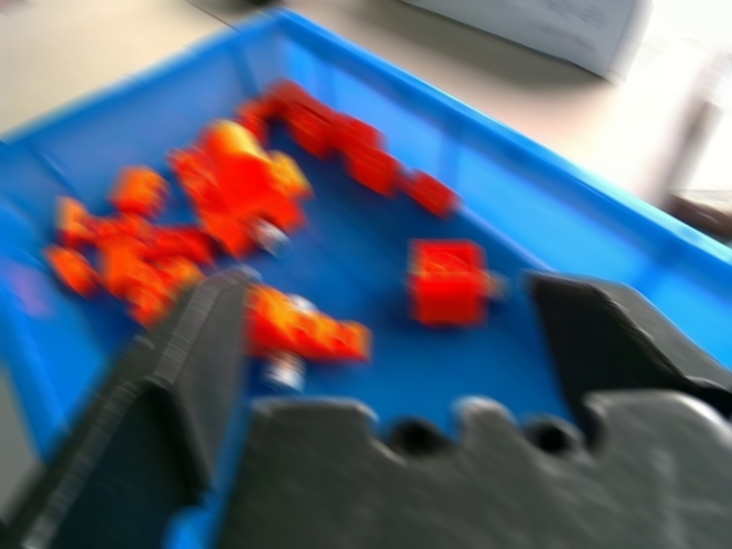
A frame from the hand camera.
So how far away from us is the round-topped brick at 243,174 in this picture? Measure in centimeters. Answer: About 22.6 centimetres
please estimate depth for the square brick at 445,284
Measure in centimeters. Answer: About 18.8 centimetres
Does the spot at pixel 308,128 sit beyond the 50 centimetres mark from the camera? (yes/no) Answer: No
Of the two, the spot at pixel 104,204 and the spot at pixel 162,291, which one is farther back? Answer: The spot at pixel 104,204
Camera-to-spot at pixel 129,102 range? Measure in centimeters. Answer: About 27.7 centimetres
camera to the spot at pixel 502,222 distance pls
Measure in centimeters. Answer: About 23.0 centimetres
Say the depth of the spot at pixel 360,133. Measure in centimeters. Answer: About 26.4 centimetres
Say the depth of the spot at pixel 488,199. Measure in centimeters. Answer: About 22.8 centimetres
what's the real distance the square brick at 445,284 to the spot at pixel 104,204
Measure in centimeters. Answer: About 23.3 centimetres
